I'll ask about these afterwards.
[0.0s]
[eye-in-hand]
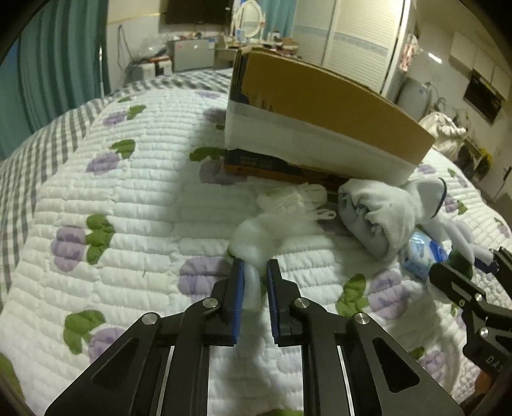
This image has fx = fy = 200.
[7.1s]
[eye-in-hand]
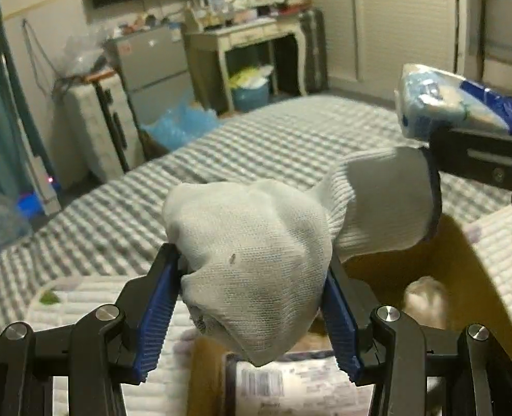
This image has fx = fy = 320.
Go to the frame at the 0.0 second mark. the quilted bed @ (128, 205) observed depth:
14.7 cm
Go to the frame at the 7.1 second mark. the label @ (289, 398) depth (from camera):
19.4 cm
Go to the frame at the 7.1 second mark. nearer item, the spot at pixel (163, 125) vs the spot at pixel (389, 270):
the spot at pixel (389, 270)
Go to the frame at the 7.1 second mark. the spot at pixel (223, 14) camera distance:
179.8 cm
